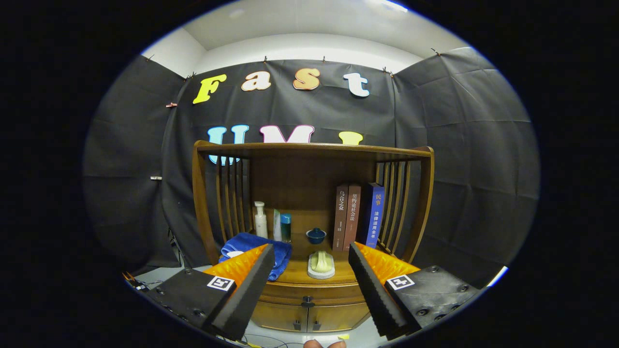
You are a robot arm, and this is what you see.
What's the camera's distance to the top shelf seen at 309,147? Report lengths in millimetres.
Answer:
286 millimetres.
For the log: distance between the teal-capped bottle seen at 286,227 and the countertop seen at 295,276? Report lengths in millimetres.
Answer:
212 millimetres.
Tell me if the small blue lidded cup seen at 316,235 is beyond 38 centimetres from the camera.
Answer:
Yes.
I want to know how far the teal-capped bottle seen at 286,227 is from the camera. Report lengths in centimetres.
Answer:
52.8 centimetres.
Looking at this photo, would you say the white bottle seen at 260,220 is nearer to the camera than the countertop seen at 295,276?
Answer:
No.
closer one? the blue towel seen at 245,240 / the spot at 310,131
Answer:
The blue towel seen at 245,240.
